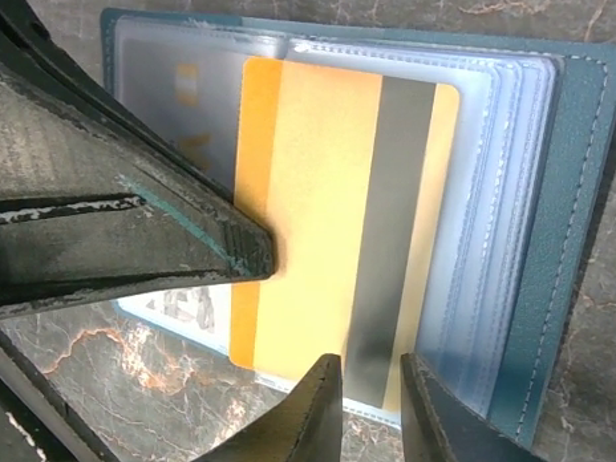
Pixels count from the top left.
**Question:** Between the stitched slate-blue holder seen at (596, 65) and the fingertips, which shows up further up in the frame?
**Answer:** the stitched slate-blue holder seen at (596, 65)

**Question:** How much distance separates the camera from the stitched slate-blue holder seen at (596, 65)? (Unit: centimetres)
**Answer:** 12.6

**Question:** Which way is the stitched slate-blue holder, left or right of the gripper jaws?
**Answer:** right

